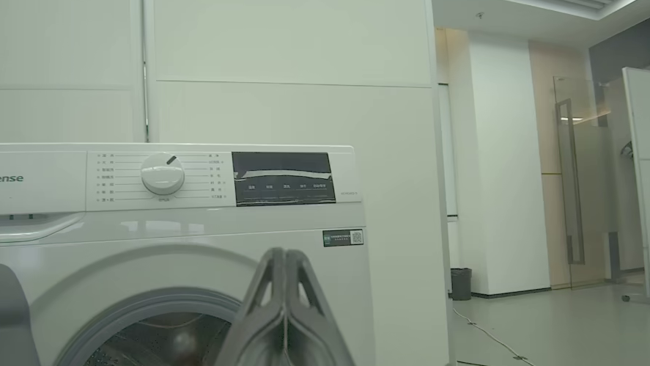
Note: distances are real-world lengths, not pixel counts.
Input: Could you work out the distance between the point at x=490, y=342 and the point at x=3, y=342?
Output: 237.0 cm
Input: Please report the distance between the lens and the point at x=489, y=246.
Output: 333.8 cm
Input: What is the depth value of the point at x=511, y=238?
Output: 338.4 cm
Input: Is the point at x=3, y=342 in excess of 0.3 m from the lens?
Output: no
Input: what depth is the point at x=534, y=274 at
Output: 340.9 cm
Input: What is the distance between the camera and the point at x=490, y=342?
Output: 207.2 cm
